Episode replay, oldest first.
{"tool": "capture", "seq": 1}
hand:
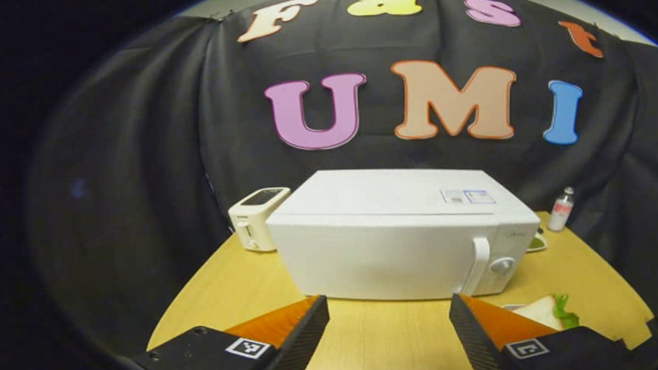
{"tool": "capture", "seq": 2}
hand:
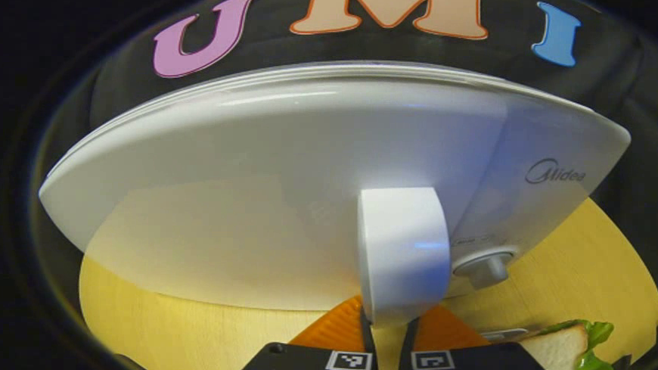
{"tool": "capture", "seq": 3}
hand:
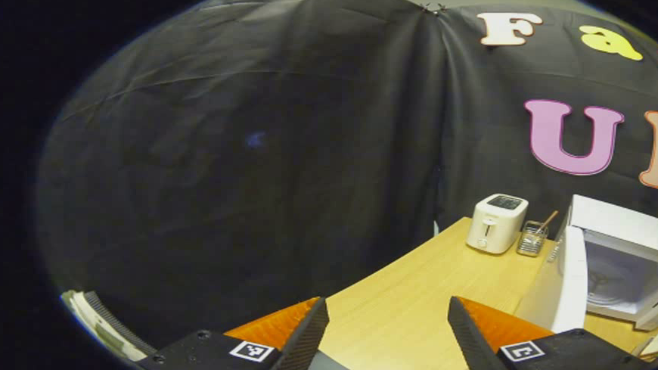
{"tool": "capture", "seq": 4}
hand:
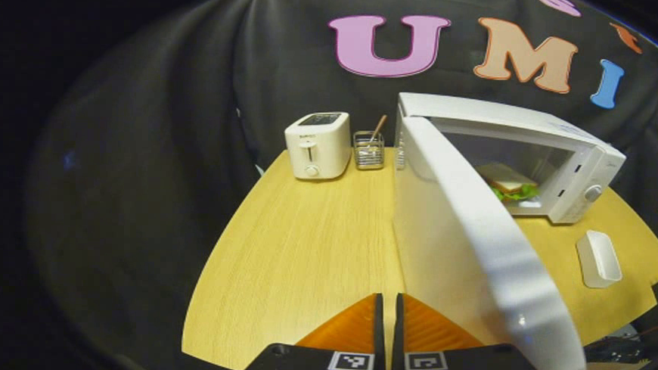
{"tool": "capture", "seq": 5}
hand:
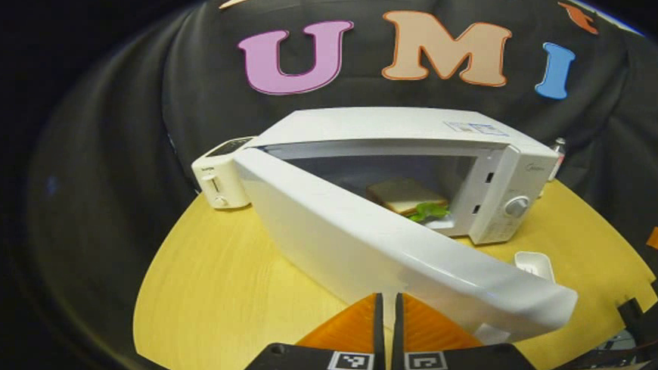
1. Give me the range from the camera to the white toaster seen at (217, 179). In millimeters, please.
~528 millimetres
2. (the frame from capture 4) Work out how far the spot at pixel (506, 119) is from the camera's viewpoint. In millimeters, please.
~282 millimetres
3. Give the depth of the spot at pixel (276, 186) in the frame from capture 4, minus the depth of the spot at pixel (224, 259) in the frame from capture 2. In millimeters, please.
489 millimetres
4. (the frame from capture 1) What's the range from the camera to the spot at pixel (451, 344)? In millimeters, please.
~275 millimetres
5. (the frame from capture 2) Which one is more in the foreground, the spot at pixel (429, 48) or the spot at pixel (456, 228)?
the spot at pixel (456, 228)
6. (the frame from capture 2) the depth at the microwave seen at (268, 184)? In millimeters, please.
~75 millimetres
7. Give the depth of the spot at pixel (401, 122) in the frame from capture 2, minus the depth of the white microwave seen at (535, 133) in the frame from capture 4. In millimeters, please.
-192 millimetres
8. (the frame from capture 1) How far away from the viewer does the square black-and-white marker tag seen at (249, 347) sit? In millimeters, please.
~72 millimetres
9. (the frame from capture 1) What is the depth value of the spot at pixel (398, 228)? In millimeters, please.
~303 millimetres
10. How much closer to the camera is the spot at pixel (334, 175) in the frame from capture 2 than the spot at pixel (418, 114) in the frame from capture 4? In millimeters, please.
217 millimetres
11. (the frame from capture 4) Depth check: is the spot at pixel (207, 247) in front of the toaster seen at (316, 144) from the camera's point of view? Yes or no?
no
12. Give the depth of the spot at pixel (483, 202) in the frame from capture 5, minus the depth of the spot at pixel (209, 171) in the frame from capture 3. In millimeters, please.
-188 millimetres
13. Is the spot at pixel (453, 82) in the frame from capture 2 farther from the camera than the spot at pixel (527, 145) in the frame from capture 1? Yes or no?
no
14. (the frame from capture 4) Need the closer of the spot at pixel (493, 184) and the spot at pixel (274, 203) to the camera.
the spot at pixel (493, 184)
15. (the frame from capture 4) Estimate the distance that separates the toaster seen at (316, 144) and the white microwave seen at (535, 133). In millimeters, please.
~425 millimetres
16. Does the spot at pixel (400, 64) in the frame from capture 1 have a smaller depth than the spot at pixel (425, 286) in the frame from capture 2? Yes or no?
no
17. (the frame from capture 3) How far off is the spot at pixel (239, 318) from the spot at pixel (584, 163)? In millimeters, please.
~1126 millimetres
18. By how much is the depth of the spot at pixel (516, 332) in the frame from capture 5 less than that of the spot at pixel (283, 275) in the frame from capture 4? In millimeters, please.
273 millimetres
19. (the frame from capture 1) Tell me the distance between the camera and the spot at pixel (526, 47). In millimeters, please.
~397 millimetres
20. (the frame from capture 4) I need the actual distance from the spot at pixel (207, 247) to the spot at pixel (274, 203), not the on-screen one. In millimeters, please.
~324 millimetres
